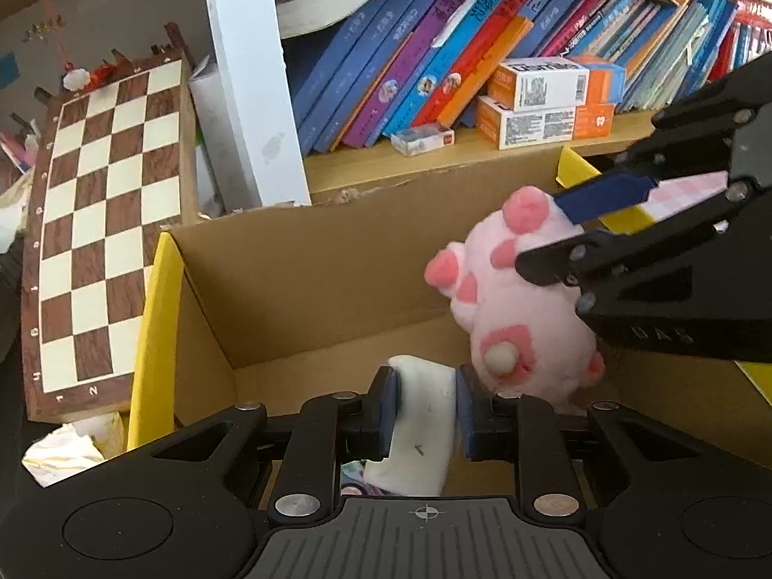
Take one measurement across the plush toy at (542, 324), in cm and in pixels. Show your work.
Physical size ≈ 9.3 cm
Edges: (484, 218), (577, 389)
Apparent size = √((577 - 484)² + (389 - 218)²) = 195 px
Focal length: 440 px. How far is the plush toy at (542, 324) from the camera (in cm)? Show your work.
Depth = focal length · physical size / apparent size = 440 · 9.3 / 195 = 21.0 cm
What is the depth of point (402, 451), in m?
0.140
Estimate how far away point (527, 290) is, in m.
0.191
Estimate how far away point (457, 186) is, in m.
0.244
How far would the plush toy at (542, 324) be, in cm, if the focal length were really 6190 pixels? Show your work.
Depth = focal length · physical size / apparent size = 6190 · 9.3 / 195 = 295.2 cm
